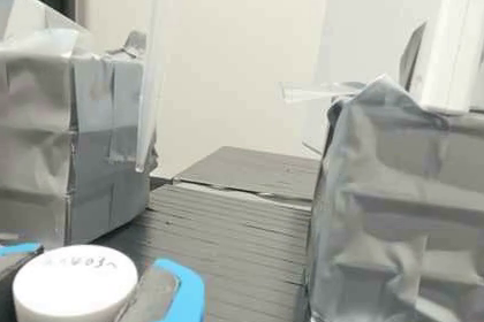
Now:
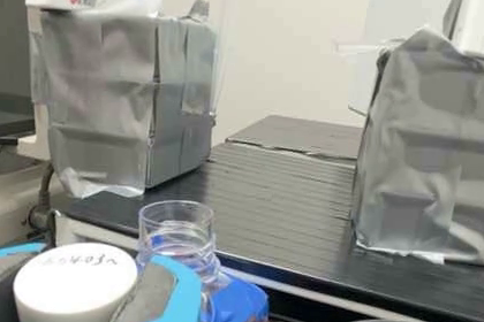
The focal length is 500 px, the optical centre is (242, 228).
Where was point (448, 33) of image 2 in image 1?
[406, 81]
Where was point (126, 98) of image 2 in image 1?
[38, 149]
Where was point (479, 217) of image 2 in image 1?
[449, 292]
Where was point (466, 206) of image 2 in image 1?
[433, 279]
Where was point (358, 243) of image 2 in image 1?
[313, 321]
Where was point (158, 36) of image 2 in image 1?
[74, 78]
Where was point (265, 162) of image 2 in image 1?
[212, 208]
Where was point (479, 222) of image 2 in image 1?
[449, 297]
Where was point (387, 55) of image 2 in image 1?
[339, 107]
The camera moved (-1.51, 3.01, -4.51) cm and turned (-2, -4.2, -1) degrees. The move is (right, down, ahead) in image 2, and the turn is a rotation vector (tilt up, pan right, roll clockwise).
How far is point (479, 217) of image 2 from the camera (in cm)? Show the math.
In image 1: (449, 292)
Lens distortion: small
With the camera's turn undone = (449, 292) rotated by (2, 4.2, 1) degrees = (491, 280)
Parallax in y = 280 - 217 = 63 px
Pixels from centre = 280 - 228 = 52 px
Depth = (focal length * move down - pixels from centre * move ahead) / parallax = (500 * 3.01 - 52 * (-4.51)) / 63 = (1505 - (-234.52)) / 63 = 1739.52 / 63 = 27.6 cm
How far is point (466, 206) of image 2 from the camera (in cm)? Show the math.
In image 1: (433, 279)
Lens distortion: small
With the camera's turn undone = (433, 279) rotated by (2, 4.2, 1) degrees = (475, 266)
Parallax in y = 266 - 206 = 60 px
Pixels from centre = 266 - 228 = 38 px
Depth = (focal length * move down - pixels from centre * move ahead) / parallax = (500 * 3.01 - 38 * (-4.51)) / 60 = (1505 - (-171.38)) / 60 = 1676.38 / 60 = 27.9 cm
